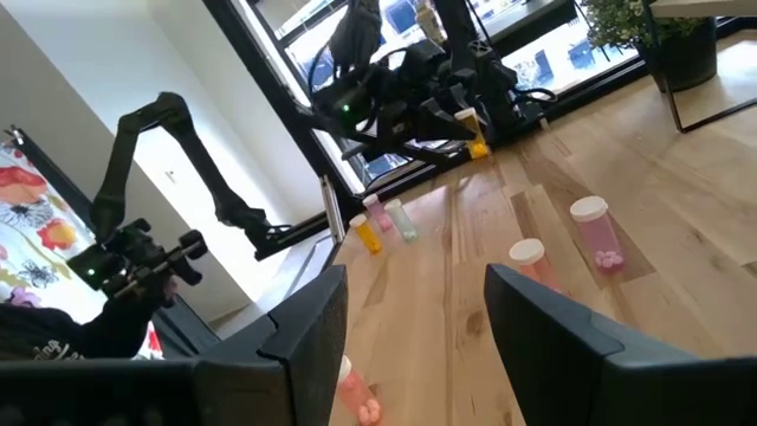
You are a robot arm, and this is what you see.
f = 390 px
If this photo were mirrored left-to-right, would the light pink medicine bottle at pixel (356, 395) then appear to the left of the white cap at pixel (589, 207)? no
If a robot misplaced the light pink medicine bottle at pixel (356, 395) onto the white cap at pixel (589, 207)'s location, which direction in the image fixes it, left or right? left
